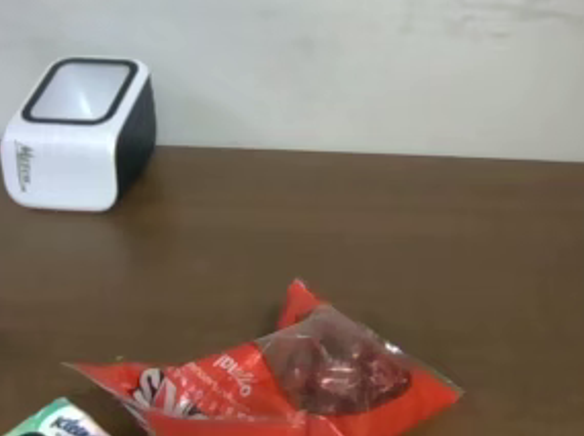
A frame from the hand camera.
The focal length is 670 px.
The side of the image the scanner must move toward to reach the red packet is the right.
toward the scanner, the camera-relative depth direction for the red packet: farther
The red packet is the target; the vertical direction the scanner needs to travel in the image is down.
